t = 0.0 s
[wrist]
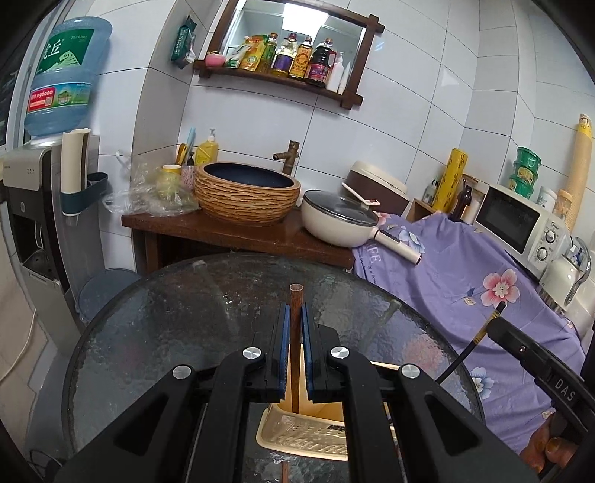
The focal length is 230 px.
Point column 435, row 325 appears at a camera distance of 61.3 cm.
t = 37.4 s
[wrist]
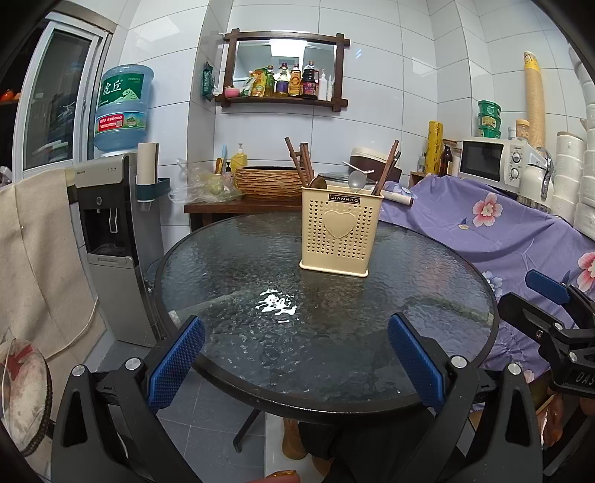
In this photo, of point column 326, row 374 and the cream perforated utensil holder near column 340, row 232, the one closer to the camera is point column 326, row 374.
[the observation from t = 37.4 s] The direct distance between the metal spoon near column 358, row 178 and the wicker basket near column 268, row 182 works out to 59.3 cm.
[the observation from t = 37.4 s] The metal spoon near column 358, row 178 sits 41.6 cm from the camera.
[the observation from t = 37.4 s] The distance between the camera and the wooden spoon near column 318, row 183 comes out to 41.4 cm.
